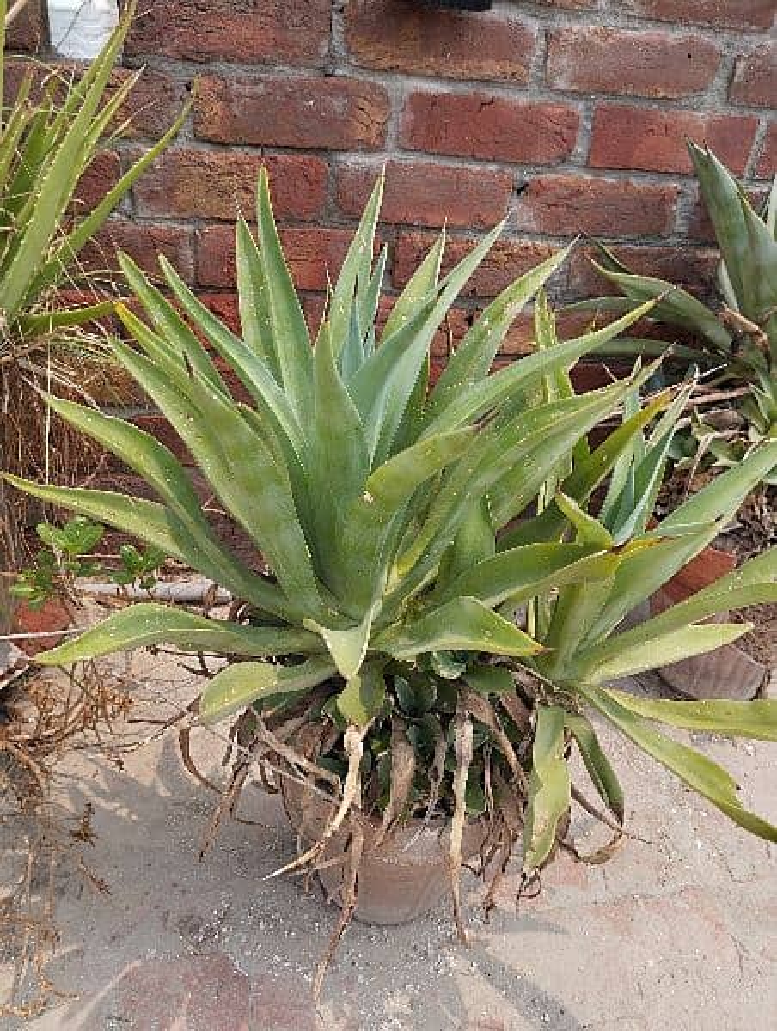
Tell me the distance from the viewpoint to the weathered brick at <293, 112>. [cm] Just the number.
166.7
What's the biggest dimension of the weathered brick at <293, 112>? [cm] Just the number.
22.4
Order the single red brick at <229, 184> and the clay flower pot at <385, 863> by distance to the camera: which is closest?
clay flower pot
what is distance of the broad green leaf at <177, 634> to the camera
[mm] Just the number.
1195
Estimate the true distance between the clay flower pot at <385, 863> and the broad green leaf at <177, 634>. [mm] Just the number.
326
